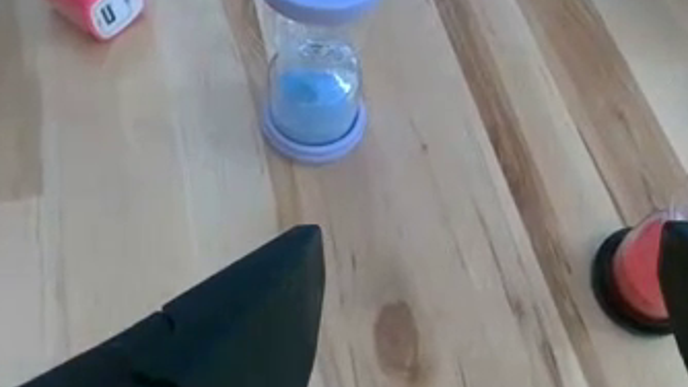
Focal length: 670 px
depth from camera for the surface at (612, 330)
0.261 metres.
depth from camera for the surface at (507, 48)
0.323 metres.
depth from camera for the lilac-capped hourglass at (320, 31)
0.217 metres.
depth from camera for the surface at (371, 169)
0.289 metres.
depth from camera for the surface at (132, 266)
0.266 metres.
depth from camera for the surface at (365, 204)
0.281 metres.
